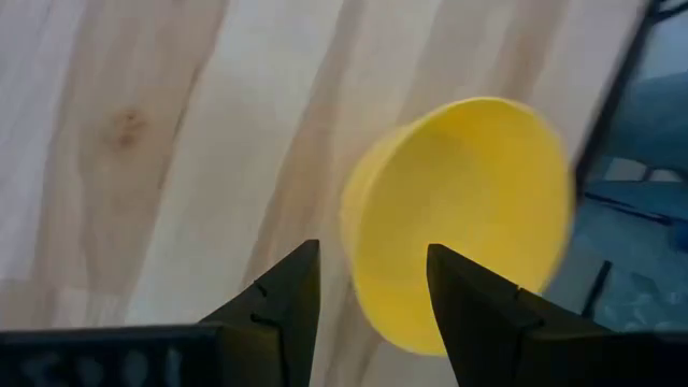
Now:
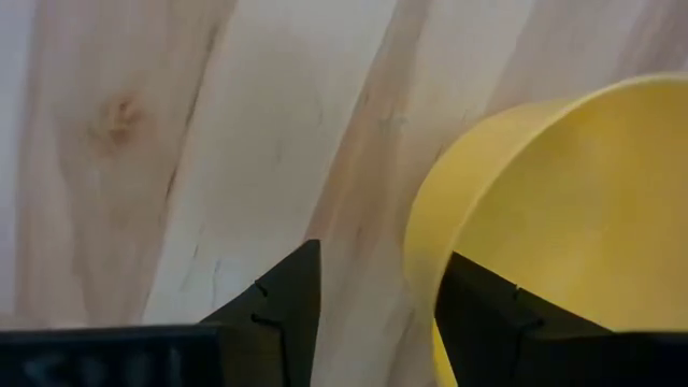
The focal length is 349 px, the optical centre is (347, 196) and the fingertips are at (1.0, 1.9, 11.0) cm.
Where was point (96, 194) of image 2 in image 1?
[104, 185]
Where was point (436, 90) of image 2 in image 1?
[359, 107]
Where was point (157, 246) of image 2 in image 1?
[150, 228]
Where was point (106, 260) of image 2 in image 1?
[109, 239]
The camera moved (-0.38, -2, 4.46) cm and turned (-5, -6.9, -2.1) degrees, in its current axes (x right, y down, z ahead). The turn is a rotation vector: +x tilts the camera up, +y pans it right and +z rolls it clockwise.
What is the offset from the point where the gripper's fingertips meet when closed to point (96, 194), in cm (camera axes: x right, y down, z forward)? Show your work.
In image 1: (104, 185)
Lens distortion: small
With the camera's turn undone = (104, 185) rotated by (5, 6.9, 2.1) degrees = (161, 149)
Parallax in x = 161 - 96 = 65 px
Pixels from centre = 161 - 347 = -186 px
Depth = (focal length * move right - pixels from centre * move ahead) / parallax = (349 * (-0.38) - (-186) * 4.46) / 65 = (-132.62 - (-829.56)) / 65 = 696.94 / 65 = 10.7 cm
Right of the camera = (x - centre x) * depth / focal length = (96 - 347) * 10.7 / 349 = -7.7 cm
Down from the camera = (y - centre y) * depth / focal length = (194 - 196) * 10.7 / 349 = -0.1 cm
From the fingertips = (right, down, depth) - fingertips = (-7.7, -0.1, 10.7) - (1.0, 1.9, 11.0) = (-8.7, -2.0, -0.3) cm
Between the fingers? no
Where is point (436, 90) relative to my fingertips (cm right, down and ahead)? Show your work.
In image 1: (359, 107)
Lens distortion: small
With the camera's turn undone = (359, 107) rotated by (5, 6.9, 2.1) degrees = (406, 74)
Parallax in x = 406 - 436 = -30 px
Pixels from centre = 406 - 347 = 59 px
Depth = (focal length * move right - pixels from centre * move ahead) / parallax = (349 * (-0.38) - 59 * 4.46) / (-30) = (-132.62 - 263.14) / (-30) = -395.76 / (-30) = 13.2 cm
Right of the camera = (x - centre x) * depth / focal length = (436 - 347) * 13.2 / 349 = 3.4 cm
Down from the camera = (y - centre y) * depth / focal length = (90 - 196) * 13.2 / 349 = -4.0 cm
From the fingertips = (right, down, depth) - fingertips = (3.4, -4.0, 13.2) - (1.0, 1.9, 11.0) = (2.4, -5.9, 2.2) cm
Between the fingers? no
